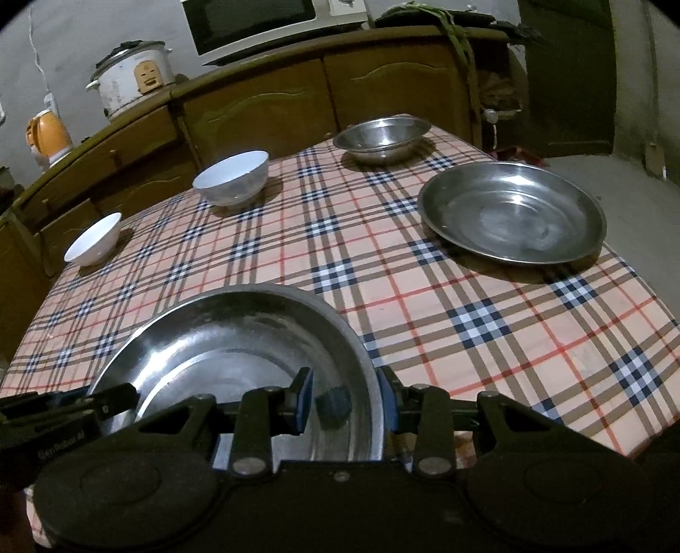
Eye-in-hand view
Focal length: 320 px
Query: Estimate the distance that separates pixel (485, 191) and pixel (148, 257). I need it in cm.
Result: 51.5 centimeters
Query: Estimate the distance from the camera to pixel (485, 191). I need it in cm.
Result: 35.7 centimeters
Query: Hey, which is nearer the camera, pixel (350, 252) or pixel (271, 154)?
Result: pixel (350, 252)
Query: Give me the depth of pixel (111, 352). I need it in cm.
Result: 30.9 centimeters
Query: Depth reading at pixel (148, 257)? I need it in cm.
Result: 45.1 centimeters
